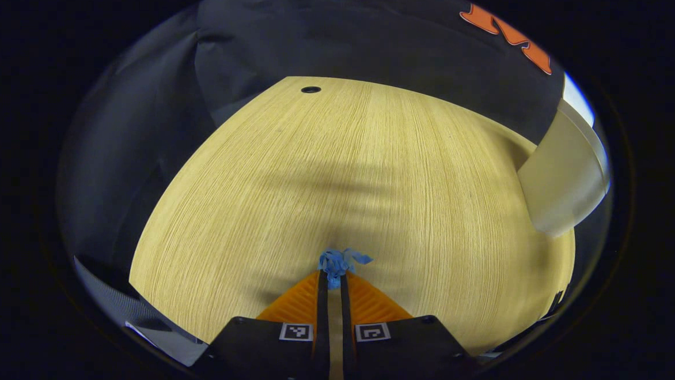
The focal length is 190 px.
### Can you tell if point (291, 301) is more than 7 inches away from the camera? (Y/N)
N

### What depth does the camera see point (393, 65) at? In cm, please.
around 34.7 centimetres

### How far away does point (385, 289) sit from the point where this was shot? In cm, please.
around 15.1 centimetres

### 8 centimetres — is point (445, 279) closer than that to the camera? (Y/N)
N

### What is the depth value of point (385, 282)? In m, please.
around 0.156 metres

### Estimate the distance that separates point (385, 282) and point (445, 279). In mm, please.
around 74 millimetres

